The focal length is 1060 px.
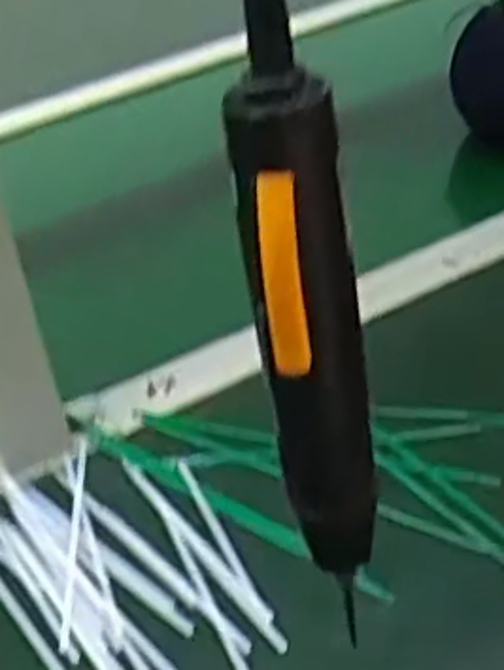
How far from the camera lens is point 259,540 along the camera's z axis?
530 mm

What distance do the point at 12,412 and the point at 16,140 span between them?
0.497m

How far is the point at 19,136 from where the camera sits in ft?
3.385

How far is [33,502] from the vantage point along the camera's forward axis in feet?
1.875

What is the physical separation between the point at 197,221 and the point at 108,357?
0.407 feet

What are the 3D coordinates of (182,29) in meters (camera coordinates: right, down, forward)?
(-0.072, -0.313, 1.125)

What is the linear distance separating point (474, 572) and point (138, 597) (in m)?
0.163

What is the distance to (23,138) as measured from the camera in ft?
3.382

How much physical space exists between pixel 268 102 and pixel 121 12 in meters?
0.882

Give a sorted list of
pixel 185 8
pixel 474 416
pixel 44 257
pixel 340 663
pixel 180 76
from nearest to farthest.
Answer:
pixel 340 663 < pixel 474 416 < pixel 44 257 < pixel 180 76 < pixel 185 8

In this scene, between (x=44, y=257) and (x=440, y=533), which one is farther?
(x=44, y=257)

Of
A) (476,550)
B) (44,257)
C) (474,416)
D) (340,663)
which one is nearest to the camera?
(340,663)

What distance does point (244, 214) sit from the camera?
1.051 feet

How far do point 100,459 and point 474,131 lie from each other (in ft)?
1.483

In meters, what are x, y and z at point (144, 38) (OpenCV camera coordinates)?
(-0.113, -0.310, 1.150)

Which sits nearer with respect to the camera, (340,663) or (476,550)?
(340,663)

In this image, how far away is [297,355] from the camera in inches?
12.46

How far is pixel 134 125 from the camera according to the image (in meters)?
1.023

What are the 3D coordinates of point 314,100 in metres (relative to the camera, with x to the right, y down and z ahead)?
(0.017, -0.063, 0.293)

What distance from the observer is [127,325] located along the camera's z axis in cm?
79.7

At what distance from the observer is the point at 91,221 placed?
793 millimetres

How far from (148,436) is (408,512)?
0.158 metres
